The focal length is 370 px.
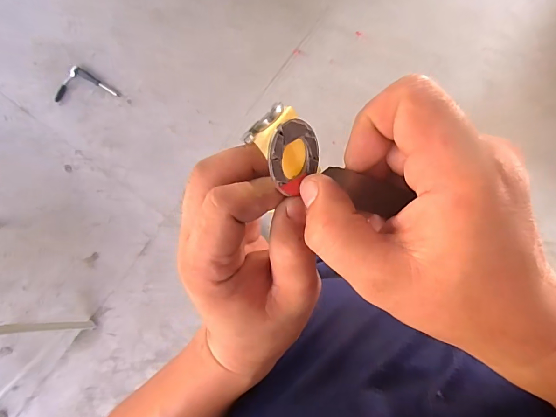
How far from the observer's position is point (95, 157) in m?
1.35

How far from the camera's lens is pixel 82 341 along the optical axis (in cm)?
141.9

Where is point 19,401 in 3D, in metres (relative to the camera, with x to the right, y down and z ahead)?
(-0.959, 0.716, 1.365)

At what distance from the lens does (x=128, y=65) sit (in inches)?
55.32

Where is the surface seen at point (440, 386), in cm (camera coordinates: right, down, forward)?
(9.5, 10.5, 22.0)

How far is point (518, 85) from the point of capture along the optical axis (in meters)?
1.31

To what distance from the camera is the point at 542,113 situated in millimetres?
1319

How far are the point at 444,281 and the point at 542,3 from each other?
5.479ft

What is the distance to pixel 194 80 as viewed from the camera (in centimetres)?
141.9

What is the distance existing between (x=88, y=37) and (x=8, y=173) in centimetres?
59.2

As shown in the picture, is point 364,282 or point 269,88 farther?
point 269,88

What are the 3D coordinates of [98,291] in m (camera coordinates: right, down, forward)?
(-0.700, 0.323, 1.440)

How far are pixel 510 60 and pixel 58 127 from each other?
5.320ft

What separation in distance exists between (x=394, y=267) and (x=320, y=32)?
55.59 inches

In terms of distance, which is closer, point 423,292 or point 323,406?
point 423,292

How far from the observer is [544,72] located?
1.31m

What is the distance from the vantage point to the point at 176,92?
1.41 meters

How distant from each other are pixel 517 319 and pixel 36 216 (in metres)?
1.57

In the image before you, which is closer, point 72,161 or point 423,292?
point 423,292

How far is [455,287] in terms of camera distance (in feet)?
0.51

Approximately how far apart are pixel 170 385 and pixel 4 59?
1.59 meters

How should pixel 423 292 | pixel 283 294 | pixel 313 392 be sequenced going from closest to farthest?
pixel 423 292, pixel 283 294, pixel 313 392

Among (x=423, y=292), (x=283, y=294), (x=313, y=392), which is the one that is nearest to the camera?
(x=423, y=292)
